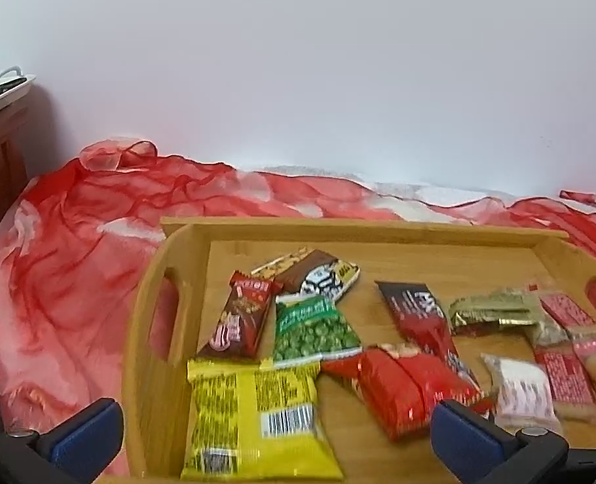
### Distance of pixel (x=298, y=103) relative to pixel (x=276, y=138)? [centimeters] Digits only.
5.7

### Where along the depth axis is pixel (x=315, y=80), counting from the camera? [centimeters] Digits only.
60.3

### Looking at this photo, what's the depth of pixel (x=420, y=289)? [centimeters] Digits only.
34.3

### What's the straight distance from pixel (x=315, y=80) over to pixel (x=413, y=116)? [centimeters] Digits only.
13.9

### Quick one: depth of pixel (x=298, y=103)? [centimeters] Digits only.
61.8

